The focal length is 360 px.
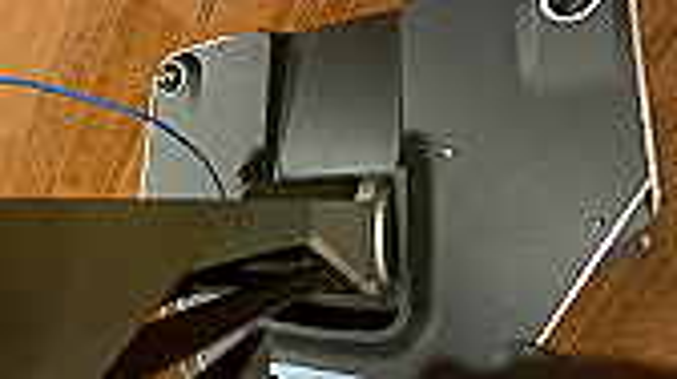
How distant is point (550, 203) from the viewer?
0.35 m

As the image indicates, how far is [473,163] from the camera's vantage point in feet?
1.25

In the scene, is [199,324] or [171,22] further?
[171,22]

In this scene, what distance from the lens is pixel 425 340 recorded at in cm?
37.2

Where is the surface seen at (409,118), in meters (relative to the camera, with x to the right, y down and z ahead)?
(0.080, -0.079, 0.410)

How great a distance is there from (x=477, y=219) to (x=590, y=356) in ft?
1.30

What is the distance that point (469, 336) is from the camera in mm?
361

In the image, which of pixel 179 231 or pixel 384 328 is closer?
pixel 179 231

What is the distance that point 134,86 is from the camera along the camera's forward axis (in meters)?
0.97

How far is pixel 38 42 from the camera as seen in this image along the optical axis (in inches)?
42.87

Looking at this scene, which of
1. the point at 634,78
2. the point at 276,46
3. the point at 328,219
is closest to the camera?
the point at 328,219

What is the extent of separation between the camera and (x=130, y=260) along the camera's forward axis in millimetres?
130

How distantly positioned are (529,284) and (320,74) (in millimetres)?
367

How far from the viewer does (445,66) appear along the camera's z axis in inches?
15.97

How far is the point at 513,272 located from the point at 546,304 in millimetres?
39

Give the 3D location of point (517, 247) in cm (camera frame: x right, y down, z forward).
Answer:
(17.7, 5.8, 35.7)

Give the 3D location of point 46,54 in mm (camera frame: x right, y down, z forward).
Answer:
(-869, -404, 1084)

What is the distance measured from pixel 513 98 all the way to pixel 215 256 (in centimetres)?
34.3

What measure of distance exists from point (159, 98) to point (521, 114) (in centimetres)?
51.2

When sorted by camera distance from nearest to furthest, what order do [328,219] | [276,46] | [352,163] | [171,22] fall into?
[328,219]
[352,163]
[276,46]
[171,22]

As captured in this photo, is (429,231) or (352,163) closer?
(429,231)

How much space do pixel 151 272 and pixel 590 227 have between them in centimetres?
36.7

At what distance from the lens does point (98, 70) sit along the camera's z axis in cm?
102.2
